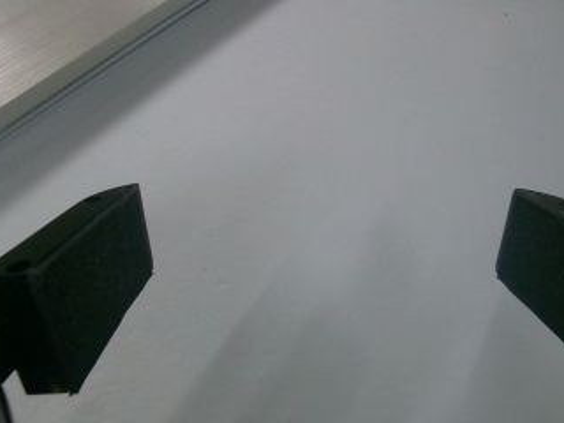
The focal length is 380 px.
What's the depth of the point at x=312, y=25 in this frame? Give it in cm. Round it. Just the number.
24
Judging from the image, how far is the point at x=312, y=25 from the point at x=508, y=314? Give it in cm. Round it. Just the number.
20
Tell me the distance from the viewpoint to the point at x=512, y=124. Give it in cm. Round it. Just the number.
18
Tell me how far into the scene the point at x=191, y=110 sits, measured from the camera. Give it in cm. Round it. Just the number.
20
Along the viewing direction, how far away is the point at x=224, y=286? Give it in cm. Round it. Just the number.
15
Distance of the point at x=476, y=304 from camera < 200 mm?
yes
